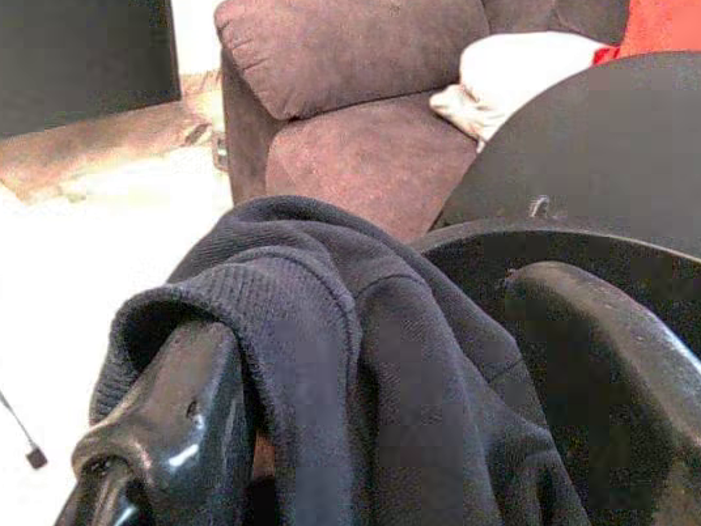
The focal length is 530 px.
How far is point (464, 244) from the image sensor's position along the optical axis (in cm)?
28.3

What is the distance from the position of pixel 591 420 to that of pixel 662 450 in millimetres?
15

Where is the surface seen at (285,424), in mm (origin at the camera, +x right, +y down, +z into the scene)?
(-10, 25, 79)

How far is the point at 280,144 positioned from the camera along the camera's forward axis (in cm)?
89.0

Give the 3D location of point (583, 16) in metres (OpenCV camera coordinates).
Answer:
(0.403, -0.425, 0.924)

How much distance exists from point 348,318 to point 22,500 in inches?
35.92

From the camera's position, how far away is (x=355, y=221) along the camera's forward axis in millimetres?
159

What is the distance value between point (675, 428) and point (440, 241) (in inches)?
8.56

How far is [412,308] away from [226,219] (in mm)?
54

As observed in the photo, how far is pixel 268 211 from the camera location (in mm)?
147

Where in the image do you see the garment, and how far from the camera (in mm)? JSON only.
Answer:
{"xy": [352, 357], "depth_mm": 118}

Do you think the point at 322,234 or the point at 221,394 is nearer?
the point at 221,394

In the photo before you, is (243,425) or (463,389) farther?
(463,389)

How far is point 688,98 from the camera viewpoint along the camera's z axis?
36.1 centimetres

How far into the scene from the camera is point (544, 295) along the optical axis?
93 millimetres

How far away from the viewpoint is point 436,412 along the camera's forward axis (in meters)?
0.120

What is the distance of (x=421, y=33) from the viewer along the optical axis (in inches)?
35.98

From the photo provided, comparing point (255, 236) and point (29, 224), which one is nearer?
point (255, 236)
